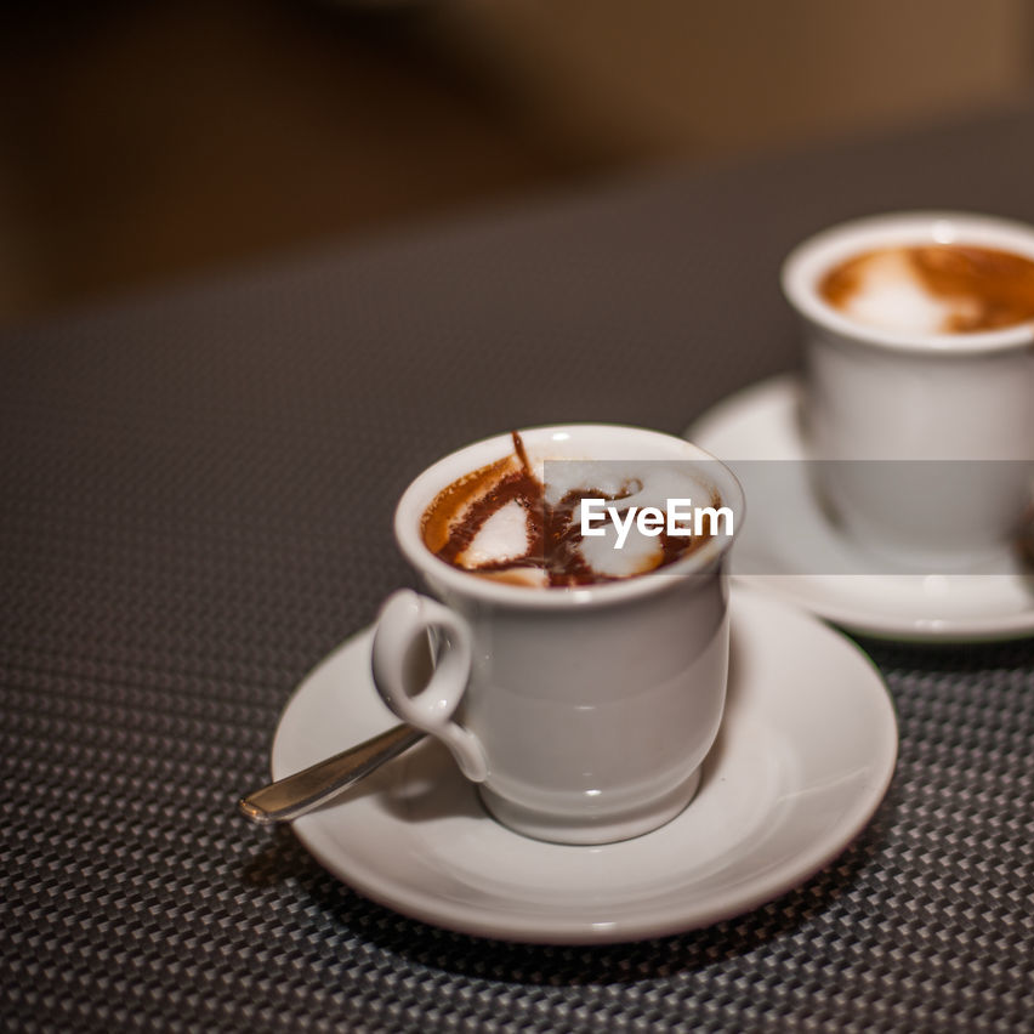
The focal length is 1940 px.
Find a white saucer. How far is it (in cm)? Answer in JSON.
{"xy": [638, 882], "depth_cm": 35.6}
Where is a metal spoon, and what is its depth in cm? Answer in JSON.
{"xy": [325, 778], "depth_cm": 35.9}
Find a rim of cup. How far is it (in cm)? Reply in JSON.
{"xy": [545, 449], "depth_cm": 37.7}
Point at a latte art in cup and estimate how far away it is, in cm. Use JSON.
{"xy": [571, 518], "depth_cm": 36.4}
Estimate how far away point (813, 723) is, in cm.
38.6
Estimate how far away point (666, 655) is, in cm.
35.3
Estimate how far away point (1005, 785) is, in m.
0.39
